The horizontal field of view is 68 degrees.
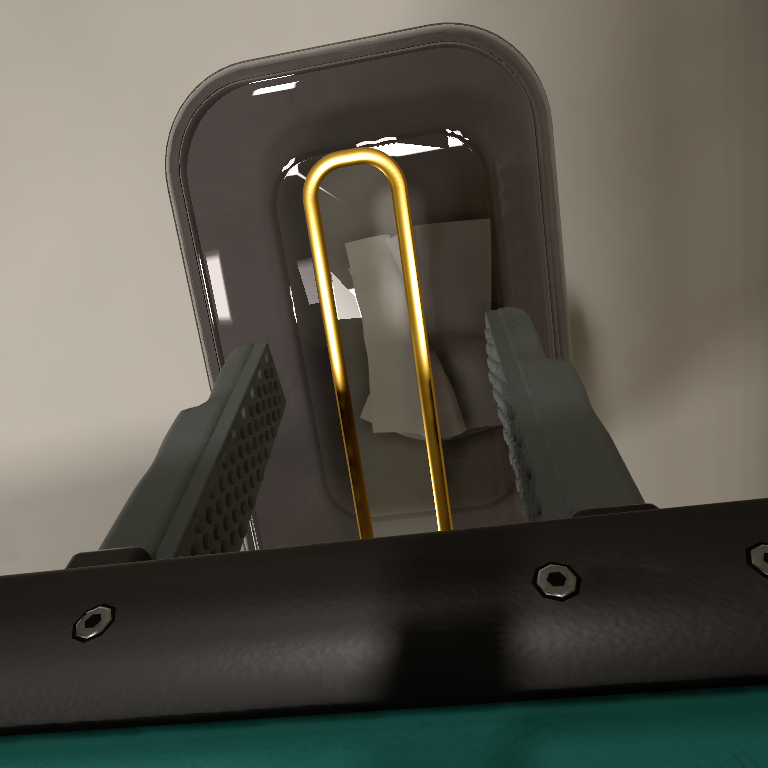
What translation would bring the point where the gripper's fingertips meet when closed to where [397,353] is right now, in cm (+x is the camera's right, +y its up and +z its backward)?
(0.7, 0.7, -10.7)

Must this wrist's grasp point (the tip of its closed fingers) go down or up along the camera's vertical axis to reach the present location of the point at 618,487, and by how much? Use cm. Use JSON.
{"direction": "down", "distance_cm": 2.2}

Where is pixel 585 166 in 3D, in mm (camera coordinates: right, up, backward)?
(86, 93, -242)

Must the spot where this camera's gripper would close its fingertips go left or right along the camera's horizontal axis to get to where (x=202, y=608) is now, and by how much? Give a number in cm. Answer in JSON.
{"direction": "left", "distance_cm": 1.9}

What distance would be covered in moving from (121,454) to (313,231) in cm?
19.1

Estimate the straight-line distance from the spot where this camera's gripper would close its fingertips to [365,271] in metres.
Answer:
0.11

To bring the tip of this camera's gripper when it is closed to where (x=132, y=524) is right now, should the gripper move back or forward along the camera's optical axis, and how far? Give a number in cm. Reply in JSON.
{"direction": "back", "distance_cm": 5.7}

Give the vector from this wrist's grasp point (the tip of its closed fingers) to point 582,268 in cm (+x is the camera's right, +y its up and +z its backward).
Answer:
(8.9, 4.4, -9.8)

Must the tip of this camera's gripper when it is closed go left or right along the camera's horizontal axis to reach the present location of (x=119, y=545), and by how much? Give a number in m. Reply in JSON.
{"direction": "left", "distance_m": 0.042}

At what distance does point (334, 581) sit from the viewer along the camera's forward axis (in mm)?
62

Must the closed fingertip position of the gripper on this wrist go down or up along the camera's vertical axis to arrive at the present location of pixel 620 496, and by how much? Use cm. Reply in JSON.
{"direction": "down", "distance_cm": 2.3}

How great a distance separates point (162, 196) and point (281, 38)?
0.09m

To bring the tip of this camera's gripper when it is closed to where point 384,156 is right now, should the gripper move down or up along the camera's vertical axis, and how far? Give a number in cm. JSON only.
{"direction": "up", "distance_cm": 5.3}

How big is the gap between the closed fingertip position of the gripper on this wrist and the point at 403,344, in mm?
106

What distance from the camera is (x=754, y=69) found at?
229mm

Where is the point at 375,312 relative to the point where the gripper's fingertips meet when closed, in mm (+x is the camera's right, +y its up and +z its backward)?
(-3, 25, -103)

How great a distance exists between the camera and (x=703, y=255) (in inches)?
9.66

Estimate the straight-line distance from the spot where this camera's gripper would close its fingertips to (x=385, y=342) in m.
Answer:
0.11

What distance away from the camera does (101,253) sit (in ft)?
0.87

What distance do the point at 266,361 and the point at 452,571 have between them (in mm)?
97
